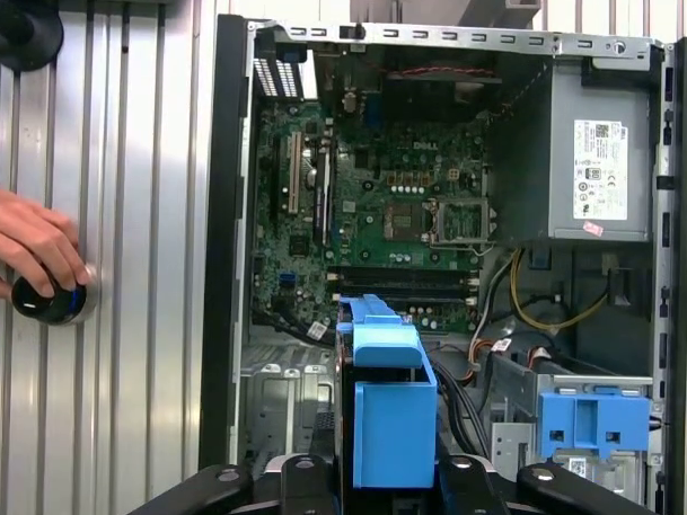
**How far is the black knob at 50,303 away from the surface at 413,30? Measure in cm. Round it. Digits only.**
42

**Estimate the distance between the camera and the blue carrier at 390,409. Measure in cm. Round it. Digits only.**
11

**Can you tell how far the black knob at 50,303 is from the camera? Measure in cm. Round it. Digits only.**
45

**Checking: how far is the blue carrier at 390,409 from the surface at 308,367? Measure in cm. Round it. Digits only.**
24

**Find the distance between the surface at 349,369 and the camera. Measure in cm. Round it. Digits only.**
12

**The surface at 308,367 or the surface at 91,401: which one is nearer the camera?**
surface at 308,367

